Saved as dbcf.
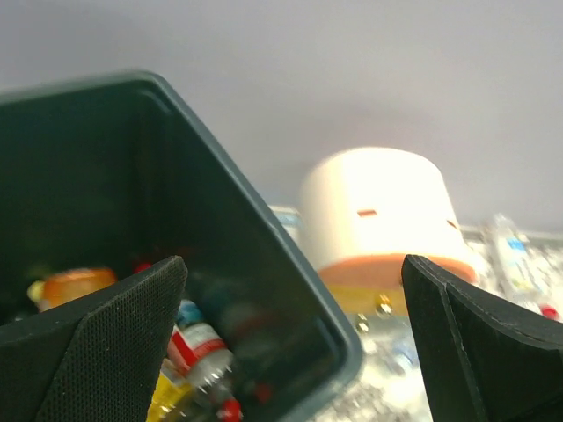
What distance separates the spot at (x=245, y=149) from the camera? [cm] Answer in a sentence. In this image, the depth of the spot at (x=245, y=149) is roughly 59.5 cm.
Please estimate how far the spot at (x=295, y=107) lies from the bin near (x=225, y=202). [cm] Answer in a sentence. The straight-line distance between the spot at (x=295, y=107) and the bin near (x=225, y=202) is 25.5 cm.
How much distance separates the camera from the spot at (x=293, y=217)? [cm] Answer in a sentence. The distance between the lens and the spot at (x=293, y=217) is 71.9 cm.
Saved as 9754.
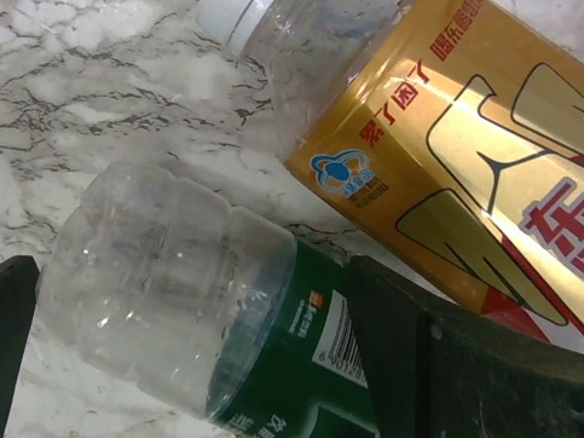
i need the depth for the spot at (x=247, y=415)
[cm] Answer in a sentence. The spot at (x=247, y=415) appears at a camera distance of 13.6 cm.
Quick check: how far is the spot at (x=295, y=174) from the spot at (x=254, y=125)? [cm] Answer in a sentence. The real-world distance between the spot at (x=295, y=174) and the spot at (x=254, y=125) is approximately 4.9 cm.
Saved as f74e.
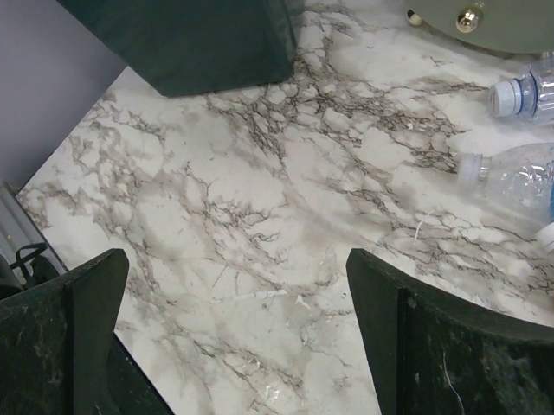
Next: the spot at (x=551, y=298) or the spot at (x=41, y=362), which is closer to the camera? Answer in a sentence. Of the spot at (x=551, y=298) and the spot at (x=41, y=362), the one in front from the camera's view is the spot at (x=41, y=362).
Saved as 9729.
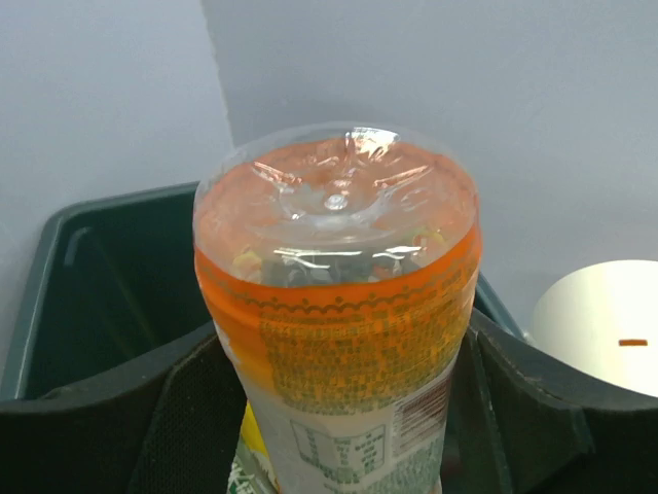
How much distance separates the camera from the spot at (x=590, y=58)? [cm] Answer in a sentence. The range from the camera to the spot at (x=590, y=58) is 37.6 cm.
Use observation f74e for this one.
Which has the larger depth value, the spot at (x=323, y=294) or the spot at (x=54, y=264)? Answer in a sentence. Of the spot at (x=323, y=294) and the spot at (x=54, y=264), the one farther from the camera is the spot at (x=54, y=264).
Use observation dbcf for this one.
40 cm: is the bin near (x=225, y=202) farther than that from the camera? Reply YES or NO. NO
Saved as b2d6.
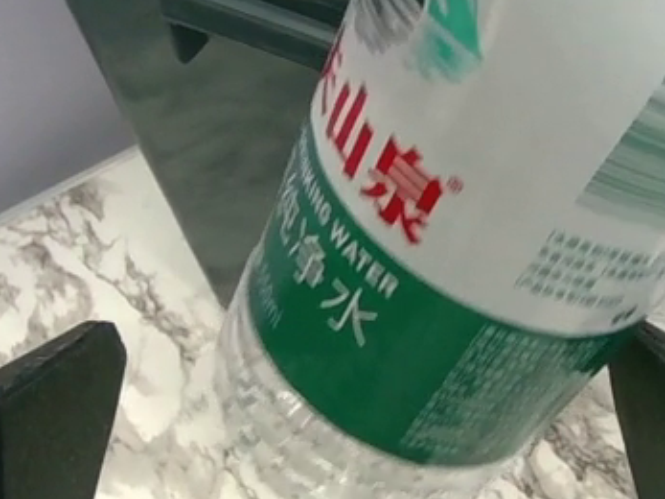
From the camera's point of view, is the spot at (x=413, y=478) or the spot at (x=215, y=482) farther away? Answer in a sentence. Of the spot at (x=215, y=482) and the spot at (x=413, y=478), the one farther from the camera is the spot at (x=215, y=482).
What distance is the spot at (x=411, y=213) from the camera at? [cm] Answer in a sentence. Relative to the camera, the spot at (x=411, y=213) sits at a depth of 10.3 cm.
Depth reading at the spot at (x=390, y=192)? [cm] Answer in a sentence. From where the picture was taken, the spot at (x=390, y=192) is about 10.4 cm away.
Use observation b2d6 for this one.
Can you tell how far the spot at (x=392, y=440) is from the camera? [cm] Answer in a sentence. The spot at (x=392, y=440) lies at roughly 12.8 cm from the camera.
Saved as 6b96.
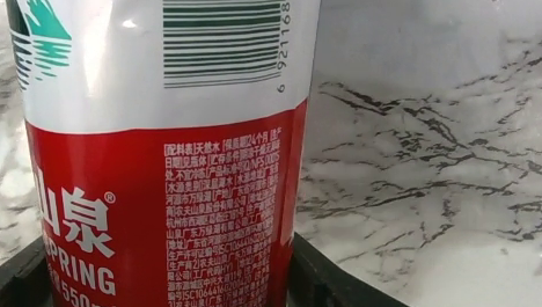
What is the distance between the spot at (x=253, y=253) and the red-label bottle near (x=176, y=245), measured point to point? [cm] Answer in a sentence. Measured in 3D, the distance from the spot at (x=253, y=253) to the red-label bottle near (x=176, y=245) is 1.6 cm.
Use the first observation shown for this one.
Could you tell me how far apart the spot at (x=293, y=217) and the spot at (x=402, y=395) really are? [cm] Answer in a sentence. The estimated distance from the spot at (x=402, y=395) to the spot at (x=293, y=217) is 35.1 cm.
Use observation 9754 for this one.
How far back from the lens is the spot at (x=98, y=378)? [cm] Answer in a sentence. Along the camera's viewing axis, the spot at (x=98, y=378) is 21.0 cm out.
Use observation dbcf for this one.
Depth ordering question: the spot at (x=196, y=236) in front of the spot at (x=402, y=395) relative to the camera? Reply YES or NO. YES
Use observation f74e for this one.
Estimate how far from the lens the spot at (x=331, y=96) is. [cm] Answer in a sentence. From where the picture was taken, the spot at (x=331, y=96) is about 46.7 cm away.
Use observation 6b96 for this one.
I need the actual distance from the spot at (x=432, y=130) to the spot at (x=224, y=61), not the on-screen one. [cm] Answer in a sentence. Taking depth into account, the spot at (x=432, y=130) and the spot at (x=224, y=61) are 9.2 cm apart.
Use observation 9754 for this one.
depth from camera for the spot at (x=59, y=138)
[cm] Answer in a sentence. Looking through the camera, the spot at (x=59, y=138) is about 18.4 cm away.
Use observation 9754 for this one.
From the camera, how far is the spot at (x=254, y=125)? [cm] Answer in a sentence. Seen from the camera, the spot at (x=254, y=125) lies at a depth of 18.4 cm.
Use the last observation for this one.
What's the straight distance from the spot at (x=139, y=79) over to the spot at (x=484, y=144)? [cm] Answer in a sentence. Measured point to point, the spot at (x=139, y=79) and the spot at (x=484, y=144) are 11.0 cm apart.
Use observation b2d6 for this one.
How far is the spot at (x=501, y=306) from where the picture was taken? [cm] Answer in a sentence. The depth of the spot at (x=501, y=306) is 10.6 cm.
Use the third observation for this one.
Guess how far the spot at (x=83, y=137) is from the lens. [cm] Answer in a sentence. The camera sees the spot at (x=83, y=137) at a depth of 59.1 cm.
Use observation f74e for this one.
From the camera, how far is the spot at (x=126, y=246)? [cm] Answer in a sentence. The spot at (x=126, y=246) is at a depth of 48.1 cm.
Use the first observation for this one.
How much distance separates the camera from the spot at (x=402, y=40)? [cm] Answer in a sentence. The depth of the spot at (x=402, y=40) is 44.9 cm.
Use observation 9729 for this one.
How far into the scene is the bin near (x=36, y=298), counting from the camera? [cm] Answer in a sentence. In camera coordinates, the bin near (x=36, y=298) has a depth of 28.5 cm.
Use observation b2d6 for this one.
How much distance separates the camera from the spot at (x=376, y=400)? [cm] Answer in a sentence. The distance from the camera to the spot at (x=376, y=400) comes out to 12.3 cm.
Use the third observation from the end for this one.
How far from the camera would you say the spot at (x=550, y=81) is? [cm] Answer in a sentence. In camera coordinates, the spot at (x=550, y=81) has a depth of 40.1 cm.
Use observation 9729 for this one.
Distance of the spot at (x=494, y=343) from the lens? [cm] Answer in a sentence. The camera sees the spot at (x=494, y=343) at a depth of 9.8 cm.
